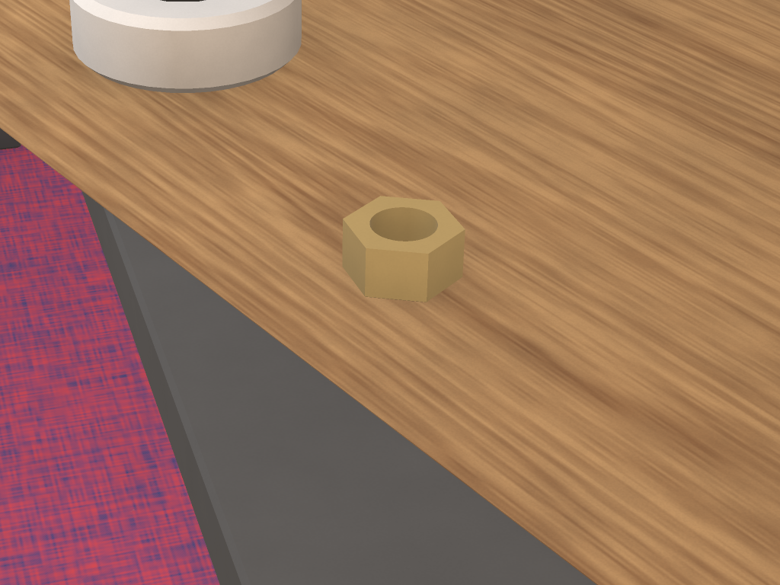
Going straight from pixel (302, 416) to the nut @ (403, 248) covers 8.2 cm.
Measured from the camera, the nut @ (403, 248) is 62.7 cm away.
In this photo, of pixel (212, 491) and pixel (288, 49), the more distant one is pixel (288, 49).
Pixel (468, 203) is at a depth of 69.8 cm.
